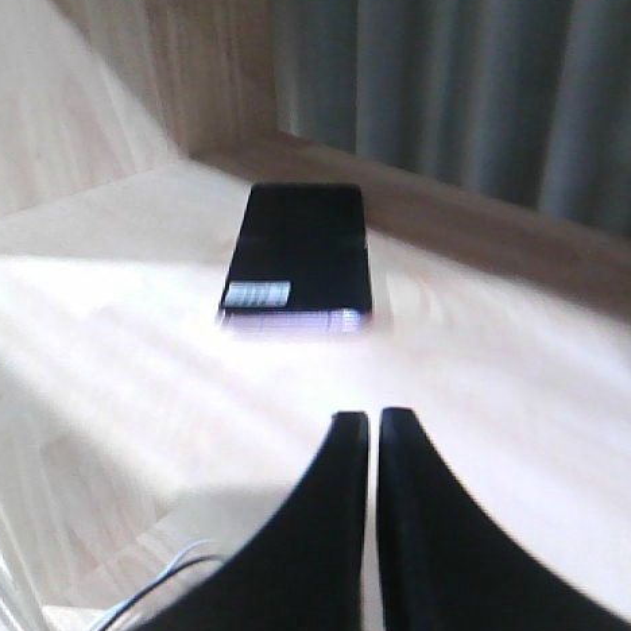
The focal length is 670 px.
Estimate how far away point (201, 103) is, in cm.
50.8
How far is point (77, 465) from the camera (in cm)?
50.9
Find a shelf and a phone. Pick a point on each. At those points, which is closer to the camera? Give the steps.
Shelf: at (588, 437), depth ≈ 26.3 cm
Phone: at (298, 251), depth ≈ 38.1 cm
Compare the depths: 26.3 < 38.1
Answer: shelf
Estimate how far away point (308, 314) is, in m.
0.323
